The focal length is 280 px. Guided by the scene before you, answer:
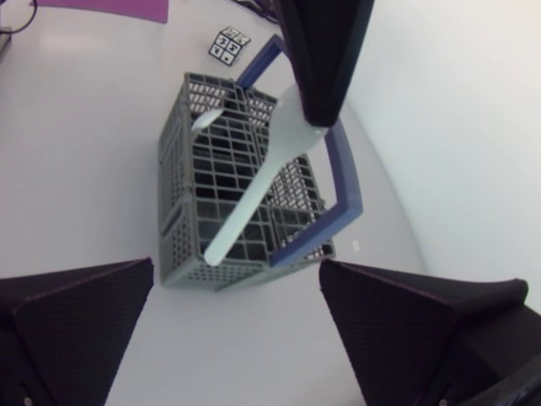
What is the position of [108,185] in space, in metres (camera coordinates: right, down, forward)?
(-0.191, -0.020, 0.292)

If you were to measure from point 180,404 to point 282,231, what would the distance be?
0.211m

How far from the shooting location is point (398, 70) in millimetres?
674

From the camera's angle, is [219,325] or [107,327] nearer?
[107,327]

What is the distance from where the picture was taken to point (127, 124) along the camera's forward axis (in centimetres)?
34.4

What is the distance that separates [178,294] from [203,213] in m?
0.123

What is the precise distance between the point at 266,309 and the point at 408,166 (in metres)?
0.559

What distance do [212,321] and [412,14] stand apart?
0.888 m

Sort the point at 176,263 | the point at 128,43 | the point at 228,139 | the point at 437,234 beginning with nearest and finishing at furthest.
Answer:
the point at 176,263 < the point at 228,139 < the point at 128,43 < the point at 437,234

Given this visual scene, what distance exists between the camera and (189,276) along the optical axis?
235 millimetres

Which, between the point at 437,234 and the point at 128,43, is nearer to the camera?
the point at 128,43

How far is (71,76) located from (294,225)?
39.6 cm

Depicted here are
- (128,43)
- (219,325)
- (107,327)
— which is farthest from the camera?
(128,43)

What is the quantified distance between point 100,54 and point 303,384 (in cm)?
60.8

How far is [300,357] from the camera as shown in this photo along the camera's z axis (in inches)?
13.08

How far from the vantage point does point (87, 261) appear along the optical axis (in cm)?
24.1

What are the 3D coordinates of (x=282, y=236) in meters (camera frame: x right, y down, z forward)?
(0.011, 0.030, 0.246)

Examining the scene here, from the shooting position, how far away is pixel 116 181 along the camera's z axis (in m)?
0.300

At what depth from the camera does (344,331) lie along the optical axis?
85 millimetres

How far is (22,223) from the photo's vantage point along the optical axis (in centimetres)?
21.0

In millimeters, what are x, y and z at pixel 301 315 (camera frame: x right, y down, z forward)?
(46, 155, 364)

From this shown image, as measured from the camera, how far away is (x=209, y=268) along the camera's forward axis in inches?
8.32

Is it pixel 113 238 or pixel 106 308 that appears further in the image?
pixel 113 238
